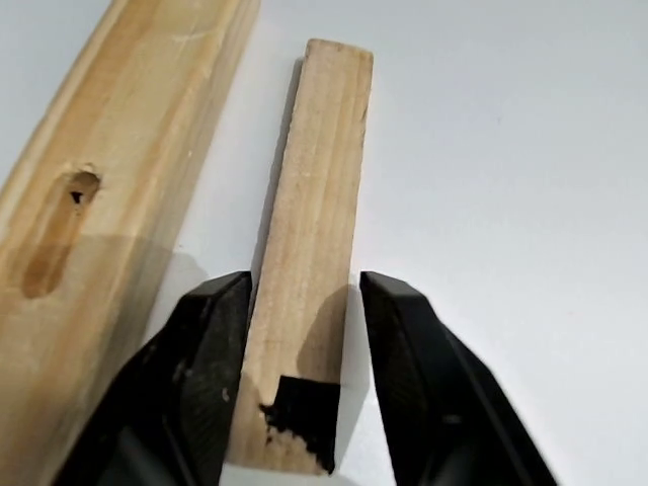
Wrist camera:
What's farther from the viewpoint: point <50, 159> or point <159, 334>?
point <50, 159>
Which one is deeper in the image, point <299, 227> or point <473, 361>?
point <299, 227>
Distance of point <299, 227> relative to point <239, 388>? No need to be exact.
approximately 5 centimetres
